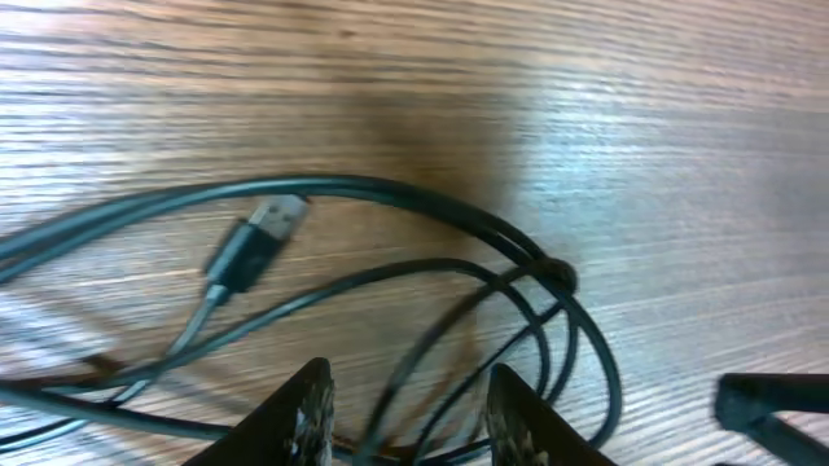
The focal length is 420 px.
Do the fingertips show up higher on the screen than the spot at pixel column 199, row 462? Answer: yes
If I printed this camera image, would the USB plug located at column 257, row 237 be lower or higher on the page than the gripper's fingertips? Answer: higher
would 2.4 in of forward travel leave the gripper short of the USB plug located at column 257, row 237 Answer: no
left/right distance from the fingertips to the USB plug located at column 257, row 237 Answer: left 42 mm
